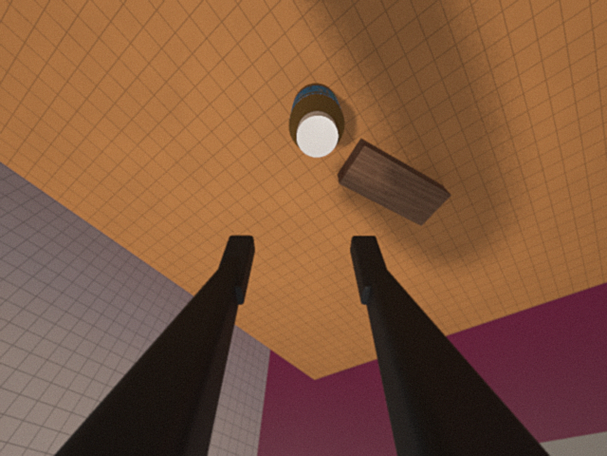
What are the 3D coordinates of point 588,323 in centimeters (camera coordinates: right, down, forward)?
(191.0, 63.9, 181.7)

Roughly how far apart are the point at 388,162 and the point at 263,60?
154 millimetres

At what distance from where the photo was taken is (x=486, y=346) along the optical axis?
6.555 feet

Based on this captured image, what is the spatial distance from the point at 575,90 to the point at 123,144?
45.9 cm

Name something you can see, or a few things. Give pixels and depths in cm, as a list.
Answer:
- block (392, 183): 29.1 cm
- bottle (316, 120): 19.0 cm

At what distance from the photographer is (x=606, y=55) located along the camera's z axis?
241 millimetres

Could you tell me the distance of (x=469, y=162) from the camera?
302mm

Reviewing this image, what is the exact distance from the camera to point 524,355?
6.763ft

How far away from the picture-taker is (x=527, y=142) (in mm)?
287

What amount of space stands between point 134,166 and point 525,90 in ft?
1.363

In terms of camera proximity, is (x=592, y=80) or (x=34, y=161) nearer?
(x=592, y=80)

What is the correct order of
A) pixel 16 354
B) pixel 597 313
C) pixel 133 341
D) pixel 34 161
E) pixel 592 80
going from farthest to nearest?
pixel 597 313 > pixel 133 341 > pixel 16 354 > pixel 34 161 > pixel 592 80

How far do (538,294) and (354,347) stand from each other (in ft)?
1.025

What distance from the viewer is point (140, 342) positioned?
49.5 centimetres

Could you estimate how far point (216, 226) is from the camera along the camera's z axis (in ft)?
1.181

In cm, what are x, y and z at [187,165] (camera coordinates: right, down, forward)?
(-13.3, -7.1, 31.0)

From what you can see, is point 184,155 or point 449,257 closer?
point 184,155

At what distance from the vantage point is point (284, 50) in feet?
0.801
